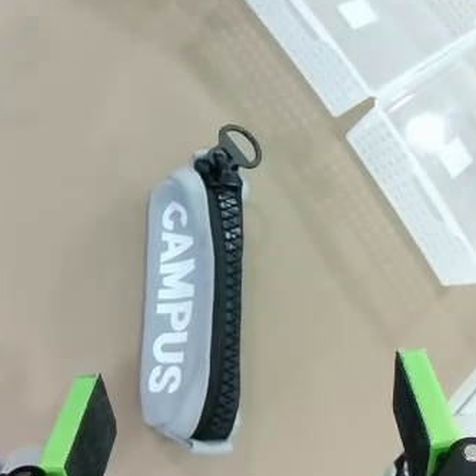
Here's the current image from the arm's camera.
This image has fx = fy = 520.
Query: Give me a length estimate for the grey pouch @ (193, 279).
Result: The actual length of the grey pouch @ (193, 279) is close to 21.0 centimeters.
Query: the depth at the grey pouch @ (193, 279)?
Result: The distance between the lens and the grey pouch @ (193, 279) is 37.9 centimeters.
